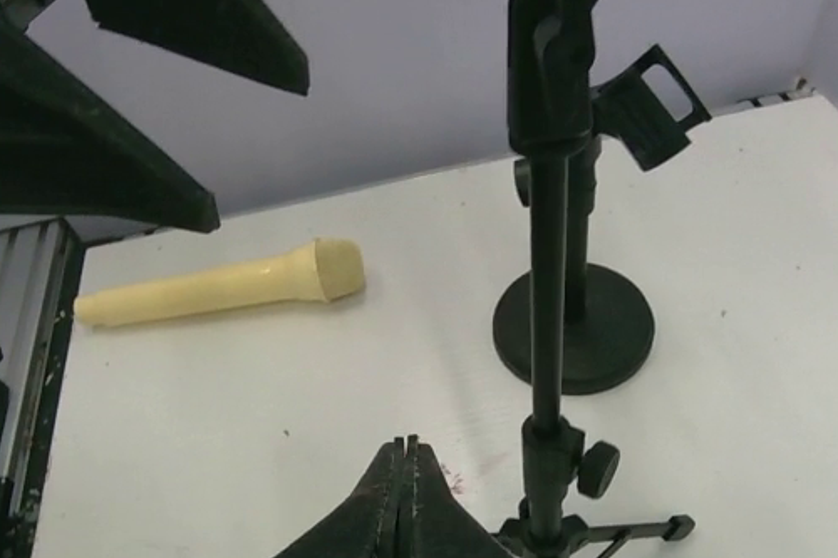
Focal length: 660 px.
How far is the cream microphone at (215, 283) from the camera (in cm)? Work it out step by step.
Physical size ≈ 23.1 cm
Edge pixels: (77, 300), (362, 266)
Apparent size = √((362 − 77)² + (300 − 266)²) = 287 px
Distance from the camera = focal length × physical size ÷ apparent size = 660 × 23.1 ÷ 287 = 53.1 cm
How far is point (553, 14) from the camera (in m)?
0.172
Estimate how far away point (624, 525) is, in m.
0.369
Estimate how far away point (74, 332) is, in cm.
54.2
